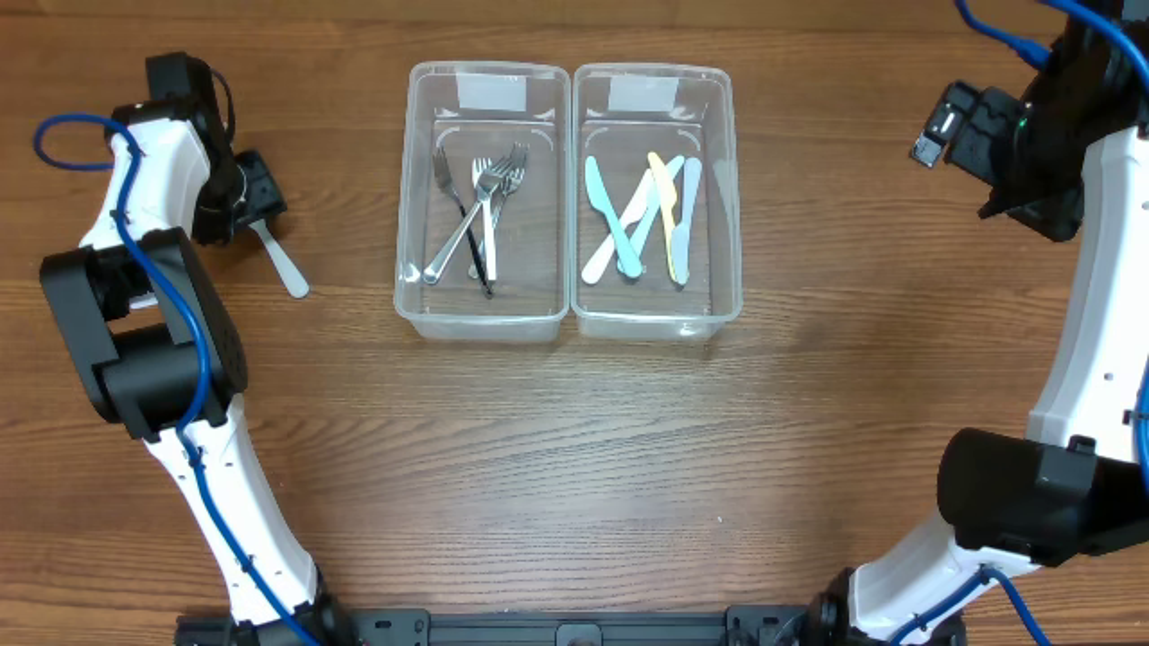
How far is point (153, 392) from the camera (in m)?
0.559
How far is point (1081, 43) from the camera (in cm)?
52.8
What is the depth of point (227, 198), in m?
0.828
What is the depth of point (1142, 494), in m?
0.466
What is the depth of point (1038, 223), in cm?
63.5
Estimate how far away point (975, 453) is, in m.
0.506
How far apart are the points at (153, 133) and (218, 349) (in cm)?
22.5
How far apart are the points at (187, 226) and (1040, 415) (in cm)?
59.9
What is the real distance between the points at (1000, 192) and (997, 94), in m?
0.074
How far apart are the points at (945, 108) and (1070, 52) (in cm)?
11.1
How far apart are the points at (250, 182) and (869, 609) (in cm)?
73.1
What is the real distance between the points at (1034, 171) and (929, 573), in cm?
29.4
